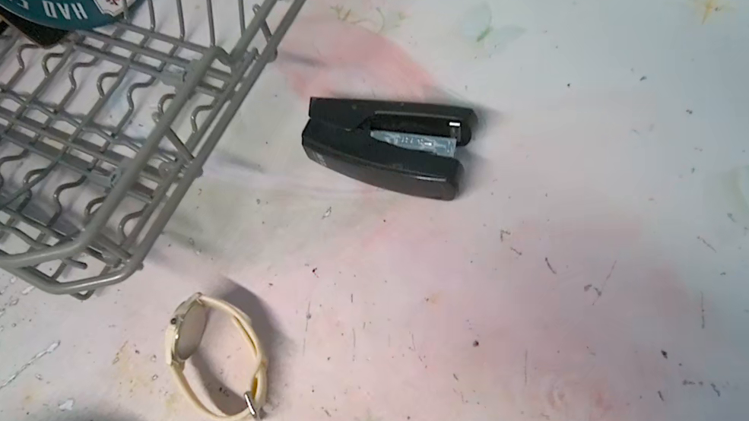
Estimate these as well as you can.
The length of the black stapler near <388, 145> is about 9.3cm.
